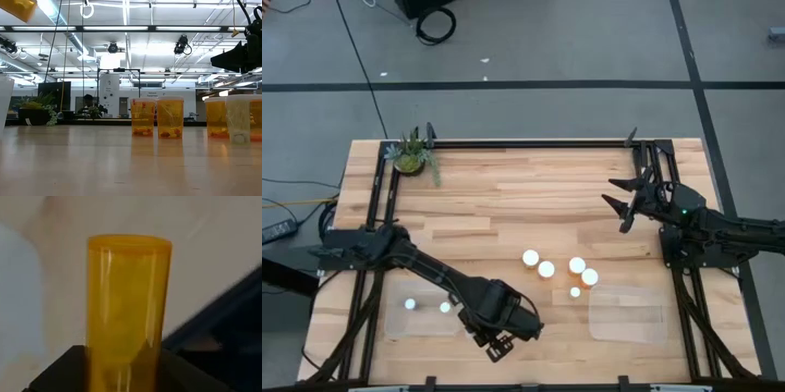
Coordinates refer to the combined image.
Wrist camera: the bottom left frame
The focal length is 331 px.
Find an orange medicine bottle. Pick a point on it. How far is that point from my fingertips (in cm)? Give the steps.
Where the fingertips would meet: pixel (121, 363), depth ≈ 11.0 cm
Orange medicine bottle: pixel (126, 323), depth ≈ 8.5 cm
Ahead = object depth - fingertip depth = 8.5 - 11.0 = -2.5 cm
Right of the fingertips ≈ -0.1 cm
Down from the fingertips ≈ -1.5 cm
Straight-line distance = sqrt(ahead^2 + right^2 + down^2) = sqrt((-2.5)^2 + (-0.1)^2 + (-1.5)^2) = 2.9 cm
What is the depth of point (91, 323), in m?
0.091
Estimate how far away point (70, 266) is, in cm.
23.9
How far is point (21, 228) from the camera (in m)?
0.218
